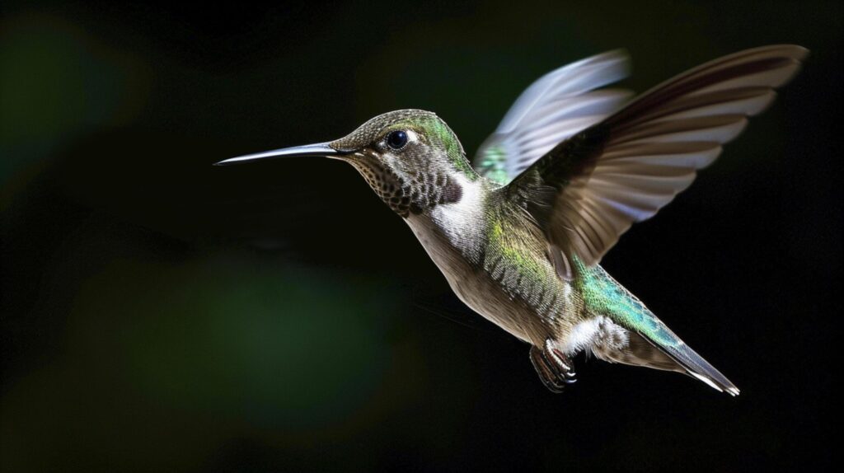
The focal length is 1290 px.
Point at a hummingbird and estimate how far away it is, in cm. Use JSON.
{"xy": [563, 196], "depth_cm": 19.2}
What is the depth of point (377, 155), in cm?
18.8
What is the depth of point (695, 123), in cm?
16.9
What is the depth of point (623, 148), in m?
0.179
